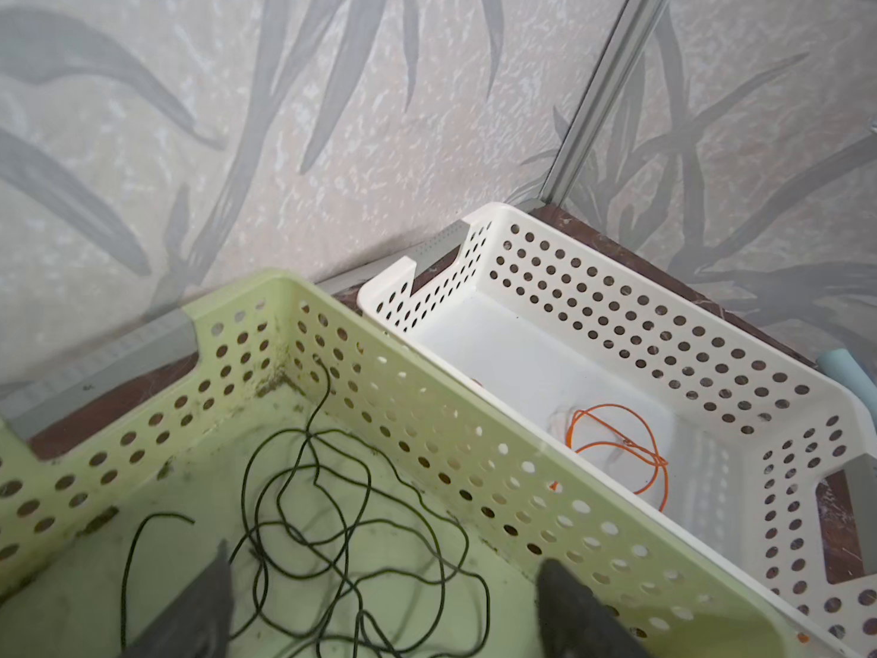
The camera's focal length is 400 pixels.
Q1. Which sideways direction is toward the white basket near (539, 320) for the gripper, left or right?
A1. Right.

Q2. If the gripper were moved 0.6 metres forward, would its fingertips stop short of the white basket near (539, 320)? Return a boolean.
A2. False

